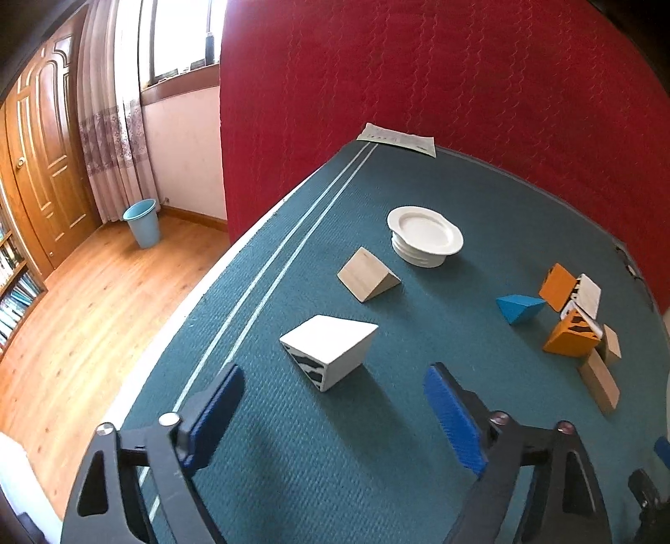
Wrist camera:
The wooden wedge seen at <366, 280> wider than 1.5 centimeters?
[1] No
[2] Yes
[2] Yes
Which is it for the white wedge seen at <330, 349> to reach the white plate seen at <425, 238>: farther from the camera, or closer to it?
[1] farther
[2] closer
[1] farther
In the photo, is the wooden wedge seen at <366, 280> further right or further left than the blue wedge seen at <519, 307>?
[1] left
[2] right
[1] left
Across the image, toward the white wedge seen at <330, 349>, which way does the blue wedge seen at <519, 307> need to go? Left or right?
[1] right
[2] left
[2] left
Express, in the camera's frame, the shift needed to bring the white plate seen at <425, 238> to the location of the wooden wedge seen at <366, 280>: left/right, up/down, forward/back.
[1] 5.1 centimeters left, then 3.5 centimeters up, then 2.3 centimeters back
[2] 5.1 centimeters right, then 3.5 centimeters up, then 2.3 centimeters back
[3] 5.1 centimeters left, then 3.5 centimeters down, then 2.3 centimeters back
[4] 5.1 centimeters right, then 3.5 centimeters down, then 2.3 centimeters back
[3] 5.1 centimeters left, then 3.5 centimeters down, then 2.3 centimeters back
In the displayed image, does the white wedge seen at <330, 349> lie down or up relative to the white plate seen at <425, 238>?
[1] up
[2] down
[2] down
